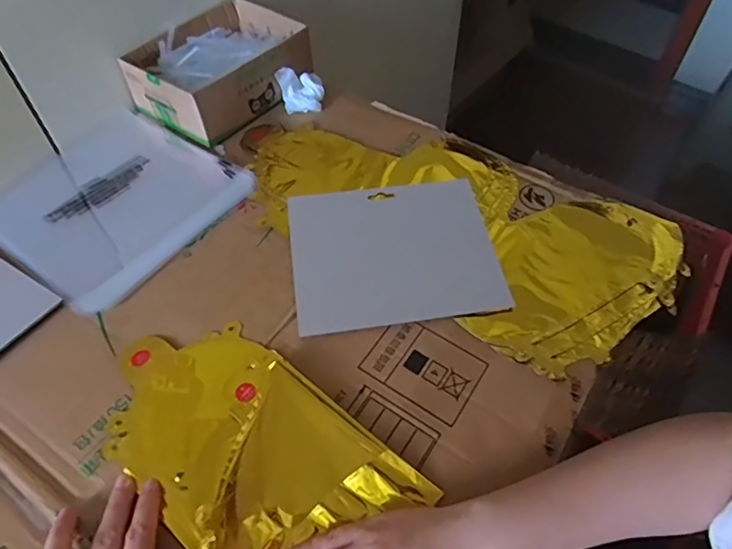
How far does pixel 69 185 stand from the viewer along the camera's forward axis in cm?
64.2

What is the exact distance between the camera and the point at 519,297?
500 mm

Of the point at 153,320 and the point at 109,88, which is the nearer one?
the point at 153,320

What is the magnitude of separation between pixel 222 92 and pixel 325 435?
38.6cm

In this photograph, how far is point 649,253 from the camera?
538 mm

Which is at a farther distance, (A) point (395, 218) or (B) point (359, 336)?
(A) point (395, 218)

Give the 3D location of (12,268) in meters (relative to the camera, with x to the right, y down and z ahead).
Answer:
(-0.324, -0.006, 0.518)

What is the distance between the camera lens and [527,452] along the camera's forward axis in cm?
41.7

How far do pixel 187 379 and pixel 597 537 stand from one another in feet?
1.045

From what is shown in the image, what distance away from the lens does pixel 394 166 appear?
584 millimetres

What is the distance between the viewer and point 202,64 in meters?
0.633

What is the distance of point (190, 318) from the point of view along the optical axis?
1.607 ft

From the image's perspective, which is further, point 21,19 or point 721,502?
point 21,19

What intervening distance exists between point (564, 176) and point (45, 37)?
0.821 m

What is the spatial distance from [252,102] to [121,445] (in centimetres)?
39.8

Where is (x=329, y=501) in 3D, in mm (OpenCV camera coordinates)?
(-25, 161, 393)

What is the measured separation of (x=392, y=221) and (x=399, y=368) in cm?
15.7

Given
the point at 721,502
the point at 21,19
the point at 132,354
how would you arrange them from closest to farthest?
the point at 721,502 < the point at 132,354 < the point at 21,19

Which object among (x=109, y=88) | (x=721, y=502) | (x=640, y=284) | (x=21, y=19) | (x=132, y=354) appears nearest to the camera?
(x=721, y=502)

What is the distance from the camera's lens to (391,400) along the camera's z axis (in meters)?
0.442

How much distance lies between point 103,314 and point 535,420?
1.243ft

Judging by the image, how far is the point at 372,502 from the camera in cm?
39.1

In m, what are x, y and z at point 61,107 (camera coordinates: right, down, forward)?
(-0.338, -0.186, 0.617)
